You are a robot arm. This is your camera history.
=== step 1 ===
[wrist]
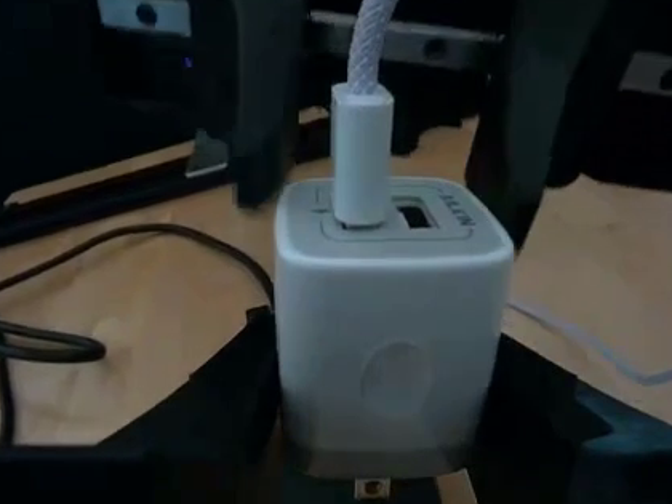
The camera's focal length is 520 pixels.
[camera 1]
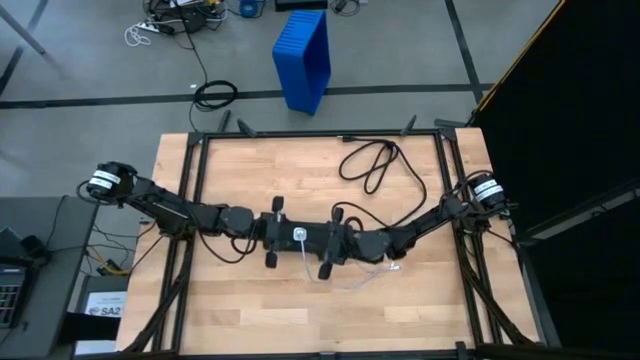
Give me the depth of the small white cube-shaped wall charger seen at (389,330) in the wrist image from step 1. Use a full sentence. From the lens, the small white cube-shaped wall charger seen at (389,330) in the wrist image from step 1 is about 0.070 m away.
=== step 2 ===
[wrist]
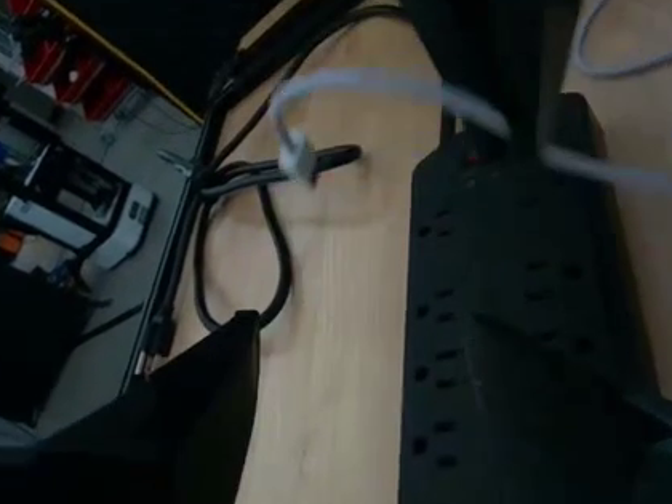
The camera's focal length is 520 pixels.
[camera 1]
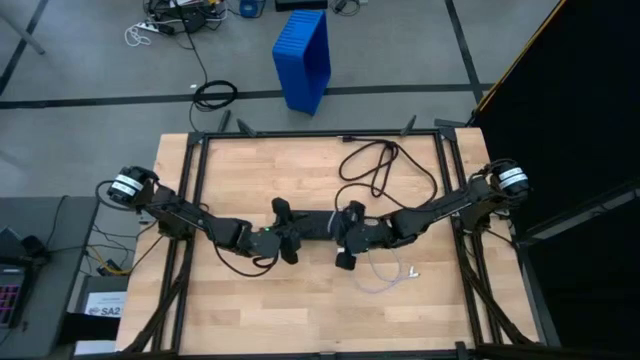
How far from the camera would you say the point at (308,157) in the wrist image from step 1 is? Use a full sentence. The distance from the camera to the point at (308,157) in the wrist image from step 1 comes out to 0.573 m.
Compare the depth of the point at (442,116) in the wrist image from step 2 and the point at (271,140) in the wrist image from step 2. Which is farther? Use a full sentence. Between the point at (442,116) in the wrist image from step 2 and the point at (271,140) in the wrist image from step 2, the one lying at greater depth is the point at (271,140) in the wrist image from step 2.
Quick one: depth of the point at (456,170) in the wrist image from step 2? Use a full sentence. Seen from the camera, the point at (456,170) in the wrist image from step 2 lies at a depth of 0.274 m.
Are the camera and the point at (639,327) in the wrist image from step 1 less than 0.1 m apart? No.
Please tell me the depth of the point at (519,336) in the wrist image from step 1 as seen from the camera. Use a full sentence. Looking through the camera, the point at (519,336) in the wrist image from step 1 is about 0.321 m away.
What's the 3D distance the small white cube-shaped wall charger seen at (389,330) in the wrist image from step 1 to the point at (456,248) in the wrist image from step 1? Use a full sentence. The small white cube-shaped wall charger seen at (389,330) in the wrist image from step 1 and the point at (456,248) in the wrist image from step 1 sit about 0.014 m from each other.
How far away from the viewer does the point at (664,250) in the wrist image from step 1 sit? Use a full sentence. From the lens, the point at (664,250) in the wrist image from step 1 is about 0.353 m away.
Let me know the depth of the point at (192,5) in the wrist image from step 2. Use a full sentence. The distance between the lens and the point at (192,5) in the wrist image from step 2 is 1.140 m.
